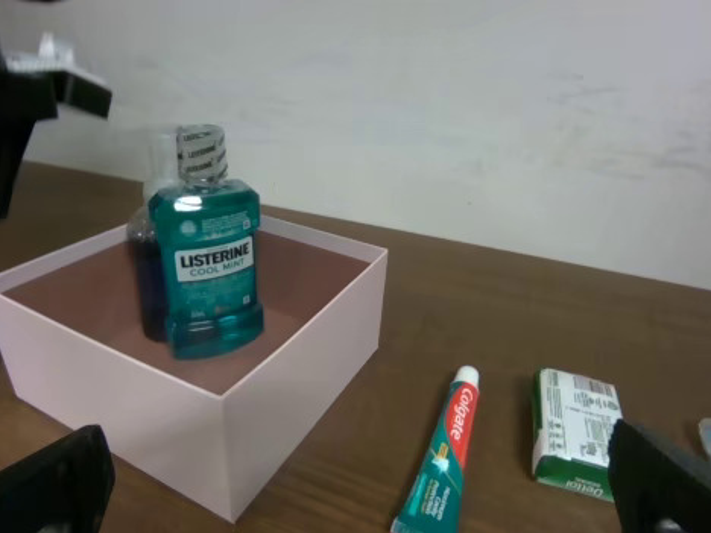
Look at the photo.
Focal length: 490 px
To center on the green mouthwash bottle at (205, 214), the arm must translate left.
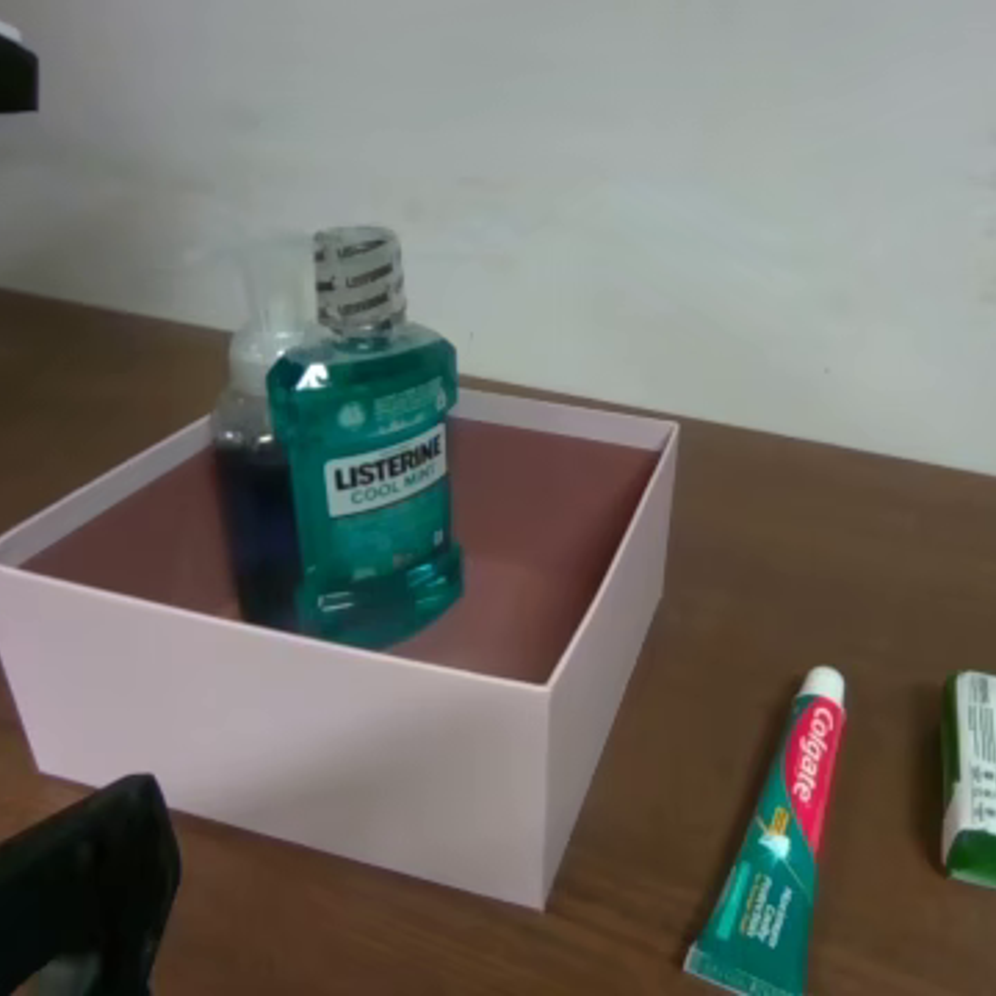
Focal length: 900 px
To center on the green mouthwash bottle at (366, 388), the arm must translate left.
